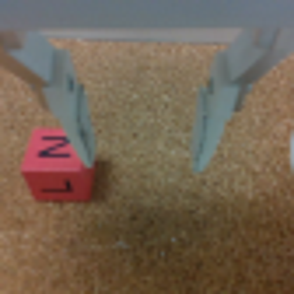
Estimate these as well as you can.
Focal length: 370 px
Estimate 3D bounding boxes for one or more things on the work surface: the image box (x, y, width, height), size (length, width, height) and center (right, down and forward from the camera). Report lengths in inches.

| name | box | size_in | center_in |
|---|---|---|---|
| red letter cube | [21, 130, 73, 73] | [1.5, 1.3, 1.4] | [-2.1, 0.5, 9.2] |

